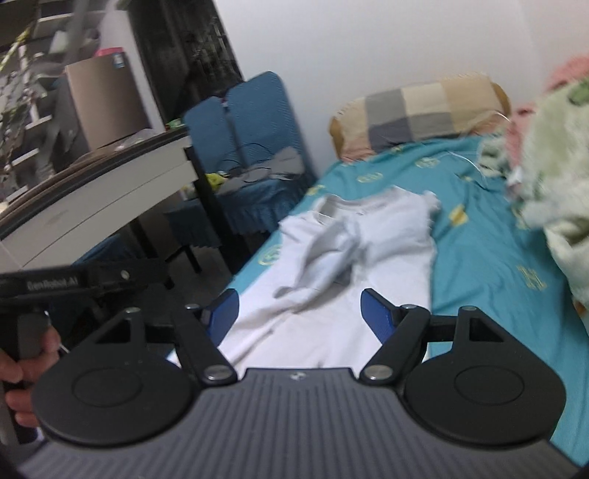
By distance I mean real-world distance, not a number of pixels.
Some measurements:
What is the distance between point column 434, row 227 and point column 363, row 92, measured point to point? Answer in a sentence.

A straight line from point column 434, row 227 to point column 363, row 92 would be 39.2 inches long.

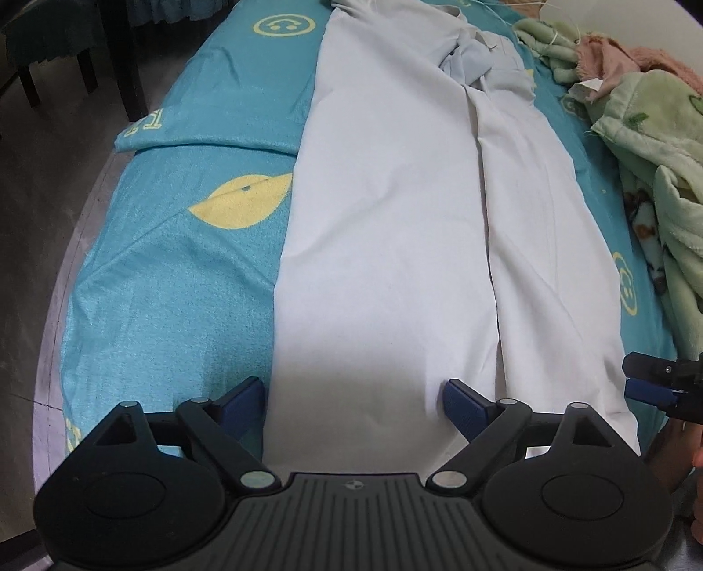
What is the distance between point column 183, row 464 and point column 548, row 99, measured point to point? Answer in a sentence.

A straight line from point column 183, row 464 to point column 548, row 99 would be 27.7 inches long.

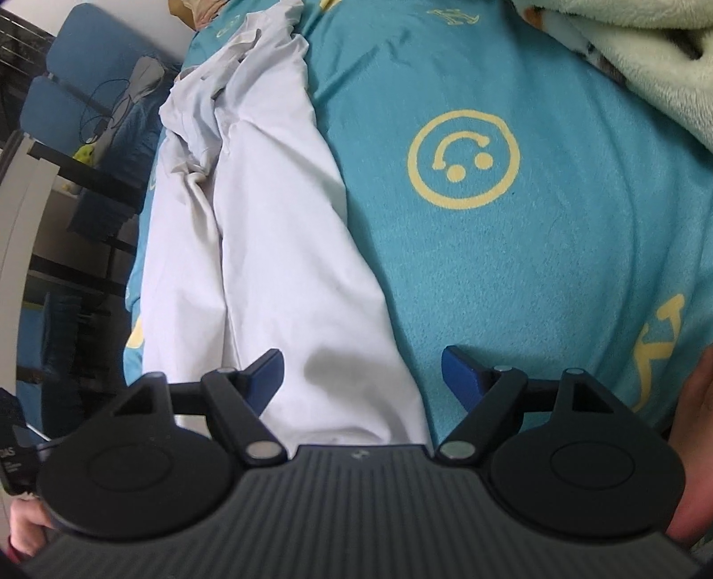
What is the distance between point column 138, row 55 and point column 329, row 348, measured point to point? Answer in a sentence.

A straight line from point column 138, row 55 to point column 329, row 348 would be 59.5 inches long.

